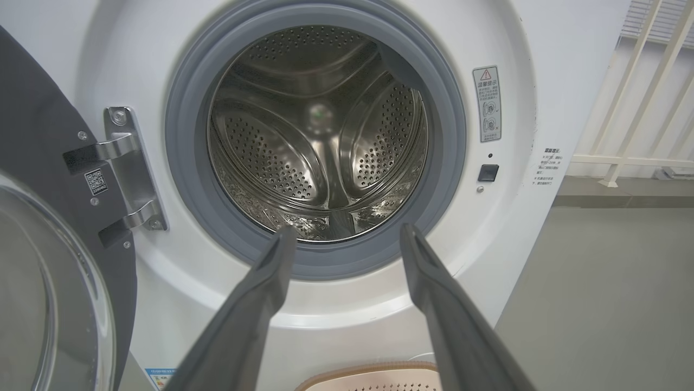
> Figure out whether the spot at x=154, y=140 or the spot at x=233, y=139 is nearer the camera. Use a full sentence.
Between the spot at x=233, y=139 and the spot at x=154, y=140, the one closer to the camera is the spot at x=154, y=140.
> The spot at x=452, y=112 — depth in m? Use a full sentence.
The camera sees the spot at x=452, y=112 at a depth of 0.290 metres.
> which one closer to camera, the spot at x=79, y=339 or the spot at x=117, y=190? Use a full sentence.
From the camera's viewpoint, the closer of the spot at x=79, y=339 and the spot at x=117, y=190 is the spot at x=79, y=339.
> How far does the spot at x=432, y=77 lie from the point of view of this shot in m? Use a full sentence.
The depth at the spot at x=432, y=77 is 0.270 metres.
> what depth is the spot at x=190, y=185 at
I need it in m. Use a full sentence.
In camera coordinates, the spot at x=190, y=185 has a depth of 0.300 metres.
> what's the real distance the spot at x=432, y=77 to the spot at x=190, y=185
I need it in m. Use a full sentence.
The estimated distance from the spot at x=190, y=185 to the spot at x=432, y=77 is 0.290 metres.
